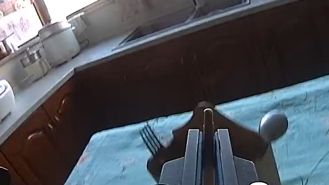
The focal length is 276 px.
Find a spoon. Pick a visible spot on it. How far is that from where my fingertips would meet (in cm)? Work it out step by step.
Where the fingertips would meet: at (206, 141), depth ≈ 12.9 cm
Spoon: at (273, 123), depth ≈ 28.4 cm
Forward = object depth - fingertip depth = 28.4 - 12.9 = 15.5 cm
Right of the fingertips ≈ 7.2 cm
Down from the fingertips ≈ 2.4 cm
Total distance = sqrt(forward^2 + right^2 + down^2) = sqrt(15.5^2 + 7.2^2 + 2.4^2) = 17.3 cm
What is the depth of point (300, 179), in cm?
37.6
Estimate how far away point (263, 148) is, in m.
0.284
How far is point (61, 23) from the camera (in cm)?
176.4
